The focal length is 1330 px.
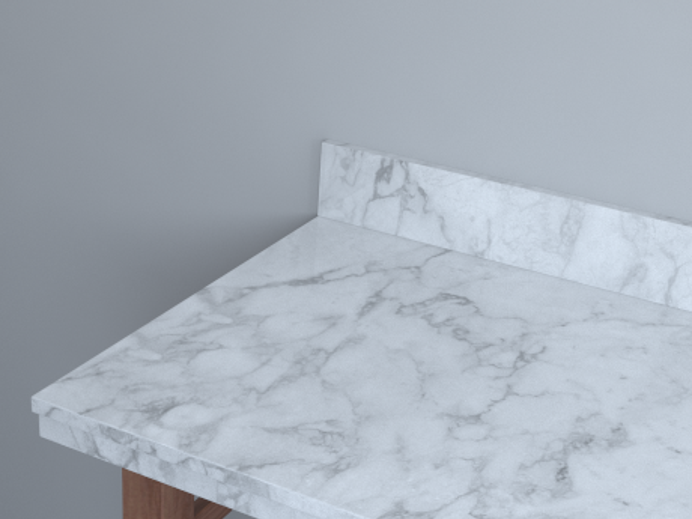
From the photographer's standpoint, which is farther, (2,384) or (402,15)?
(2,384)

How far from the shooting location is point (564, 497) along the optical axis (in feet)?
4.18

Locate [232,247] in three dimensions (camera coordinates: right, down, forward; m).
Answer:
(-0.17, -0.02, 2.00)

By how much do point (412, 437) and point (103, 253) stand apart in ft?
3.02

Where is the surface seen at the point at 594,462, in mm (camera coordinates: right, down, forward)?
(248, 203, 1335)

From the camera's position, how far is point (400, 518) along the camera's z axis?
1.22 m

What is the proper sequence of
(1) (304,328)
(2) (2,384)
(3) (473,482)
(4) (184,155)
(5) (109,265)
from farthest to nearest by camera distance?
(2) (2,384) > (5) (109,265) > (4) (184,155) > (1) (304,328) > (3) (473,482)

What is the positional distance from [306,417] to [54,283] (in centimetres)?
95

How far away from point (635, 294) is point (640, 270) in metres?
0.03

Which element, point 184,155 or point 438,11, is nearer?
point 438,11

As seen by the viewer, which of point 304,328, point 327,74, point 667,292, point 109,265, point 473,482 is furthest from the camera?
point 109,265

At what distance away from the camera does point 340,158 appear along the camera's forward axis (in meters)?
1.84

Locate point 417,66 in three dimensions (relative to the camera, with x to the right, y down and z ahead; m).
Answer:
(0.09, -0.25, 1.76)

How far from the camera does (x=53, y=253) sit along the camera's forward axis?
7.17 ft

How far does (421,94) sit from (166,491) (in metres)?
0.66

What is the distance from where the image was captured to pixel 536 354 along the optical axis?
1.54 m

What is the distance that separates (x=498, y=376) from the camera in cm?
149

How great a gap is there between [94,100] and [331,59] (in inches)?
16.8

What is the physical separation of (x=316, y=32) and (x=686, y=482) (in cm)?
81

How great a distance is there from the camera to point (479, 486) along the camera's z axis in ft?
4.21

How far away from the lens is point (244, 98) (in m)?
1.90

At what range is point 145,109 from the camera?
6.54 ft

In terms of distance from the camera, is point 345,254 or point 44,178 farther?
point 44,178
